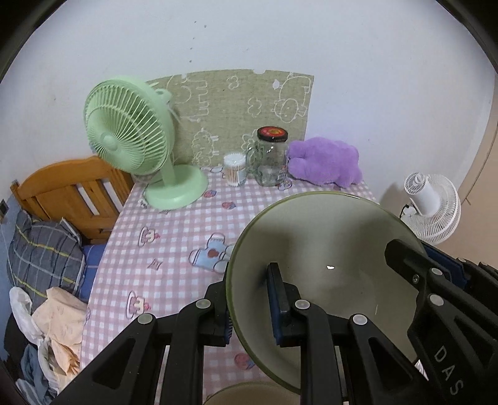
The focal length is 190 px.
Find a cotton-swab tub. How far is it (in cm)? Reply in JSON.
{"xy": [234, 170], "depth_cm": 45.6}
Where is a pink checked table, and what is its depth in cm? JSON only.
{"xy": [162, 237], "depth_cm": 38.1}
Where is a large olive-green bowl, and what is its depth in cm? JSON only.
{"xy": [327, 249], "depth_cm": 13.3}
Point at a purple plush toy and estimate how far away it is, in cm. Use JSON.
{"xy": [327, 162], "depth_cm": 46.1}
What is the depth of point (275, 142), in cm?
40.1
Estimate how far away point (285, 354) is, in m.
0.083
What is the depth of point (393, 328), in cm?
8.1
